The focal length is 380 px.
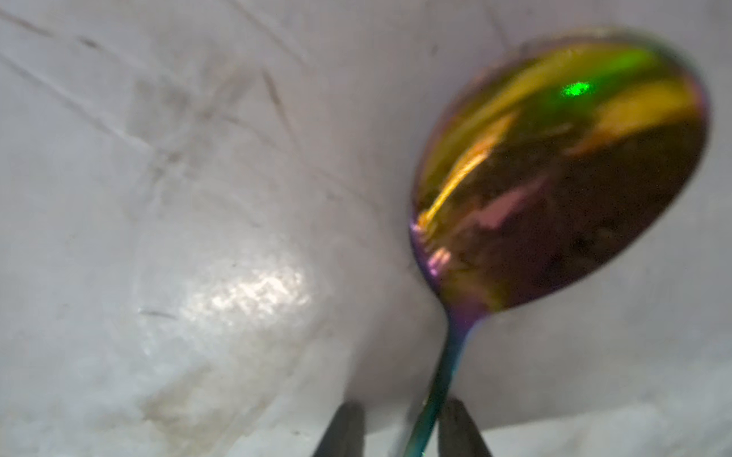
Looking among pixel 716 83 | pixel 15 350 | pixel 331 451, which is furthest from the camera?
pixel 15 350

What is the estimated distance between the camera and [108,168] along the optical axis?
7.8 cm

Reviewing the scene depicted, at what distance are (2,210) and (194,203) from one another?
0.128ft

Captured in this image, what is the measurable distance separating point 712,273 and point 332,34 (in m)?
0.087

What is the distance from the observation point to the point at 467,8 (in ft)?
0.193

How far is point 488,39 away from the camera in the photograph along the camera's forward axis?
0.060 meters

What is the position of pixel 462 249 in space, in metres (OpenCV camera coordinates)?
(0.019, 0.004, 0.073)

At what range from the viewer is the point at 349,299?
0.278 ft

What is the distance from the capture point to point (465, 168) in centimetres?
6.6

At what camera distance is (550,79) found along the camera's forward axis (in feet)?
0.191

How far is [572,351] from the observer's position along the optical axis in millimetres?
85

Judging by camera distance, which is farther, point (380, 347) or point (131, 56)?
point (380, 347)

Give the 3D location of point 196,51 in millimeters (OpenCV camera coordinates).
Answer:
(-28, -28, 67)

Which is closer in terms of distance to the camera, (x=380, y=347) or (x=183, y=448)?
(x=380, y=347)

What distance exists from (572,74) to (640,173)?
2.2cm

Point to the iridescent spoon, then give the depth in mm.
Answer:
(560,173), 64 mm

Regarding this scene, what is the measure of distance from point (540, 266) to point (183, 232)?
0.072 metres

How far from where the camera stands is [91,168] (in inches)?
3.07
